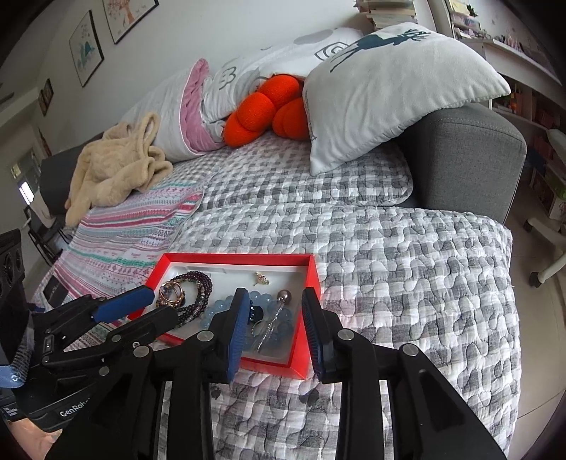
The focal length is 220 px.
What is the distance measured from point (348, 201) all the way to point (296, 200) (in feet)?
0.297

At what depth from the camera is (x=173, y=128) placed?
0.715 m

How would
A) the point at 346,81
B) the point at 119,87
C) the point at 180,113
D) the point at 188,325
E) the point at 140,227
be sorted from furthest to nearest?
the point at 119,87, the point at 180,113, the point at 140,227, the point at 346,81, the point at 188,325

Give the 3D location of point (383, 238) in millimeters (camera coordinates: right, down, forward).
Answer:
(126, -1, 235)

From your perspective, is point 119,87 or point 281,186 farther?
point 119,87

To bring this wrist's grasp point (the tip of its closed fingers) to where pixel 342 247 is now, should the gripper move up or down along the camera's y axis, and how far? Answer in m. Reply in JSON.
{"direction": "up", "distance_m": 0.026}

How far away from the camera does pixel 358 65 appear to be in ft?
0.861

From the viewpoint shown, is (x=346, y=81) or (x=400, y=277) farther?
(x=346, y=81)

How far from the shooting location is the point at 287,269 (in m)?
0.189

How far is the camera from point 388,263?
21.0 centimetres

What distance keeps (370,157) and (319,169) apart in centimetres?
11.7

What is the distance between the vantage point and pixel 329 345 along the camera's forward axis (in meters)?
0.073

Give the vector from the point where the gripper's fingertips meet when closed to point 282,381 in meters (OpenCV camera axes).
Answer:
(0.004, 0.085, 0.029)

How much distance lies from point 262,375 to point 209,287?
0.326 ft

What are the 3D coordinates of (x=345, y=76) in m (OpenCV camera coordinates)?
(0.118, -0.280, 0.283)

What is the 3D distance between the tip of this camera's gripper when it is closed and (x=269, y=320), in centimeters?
4.4

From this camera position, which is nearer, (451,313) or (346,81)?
(451,313)

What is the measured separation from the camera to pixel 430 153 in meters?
0.231

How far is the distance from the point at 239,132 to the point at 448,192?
610 millimetres

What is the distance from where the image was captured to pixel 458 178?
0.220 metres

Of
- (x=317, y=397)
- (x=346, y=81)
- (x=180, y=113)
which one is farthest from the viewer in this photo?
(x=180, y=113)

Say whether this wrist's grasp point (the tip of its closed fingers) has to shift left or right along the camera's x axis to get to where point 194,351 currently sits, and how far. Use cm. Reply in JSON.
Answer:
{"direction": "left", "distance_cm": 3.1}

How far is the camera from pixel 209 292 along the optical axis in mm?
201

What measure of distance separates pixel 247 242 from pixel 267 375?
0.181 meters

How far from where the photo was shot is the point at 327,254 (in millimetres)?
244

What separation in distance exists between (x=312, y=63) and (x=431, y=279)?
697 millimetres

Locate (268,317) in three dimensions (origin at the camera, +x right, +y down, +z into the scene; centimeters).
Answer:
(-0.6, 6.2, 16.5)
